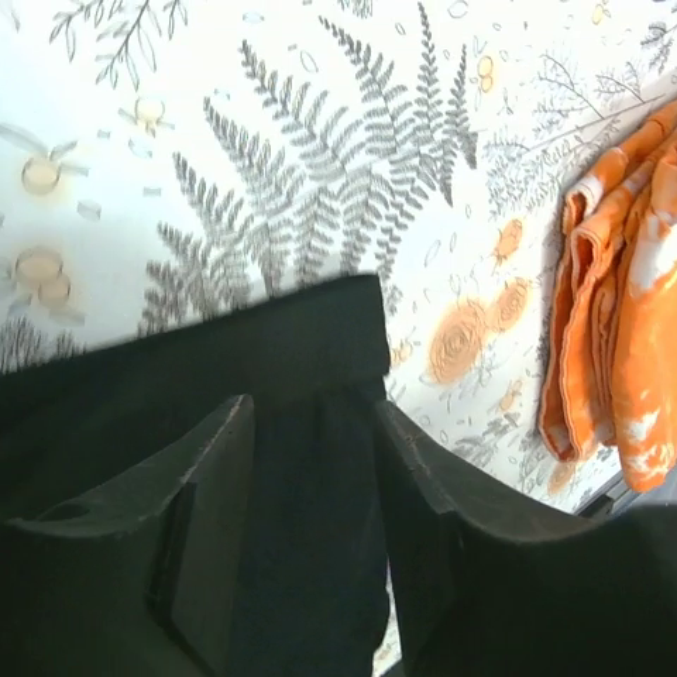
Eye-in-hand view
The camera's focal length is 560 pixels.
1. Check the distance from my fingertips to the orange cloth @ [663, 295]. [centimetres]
That's about 22.1 centimetres.
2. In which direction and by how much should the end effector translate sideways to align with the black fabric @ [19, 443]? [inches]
Maybe 3.2 inches to the left.
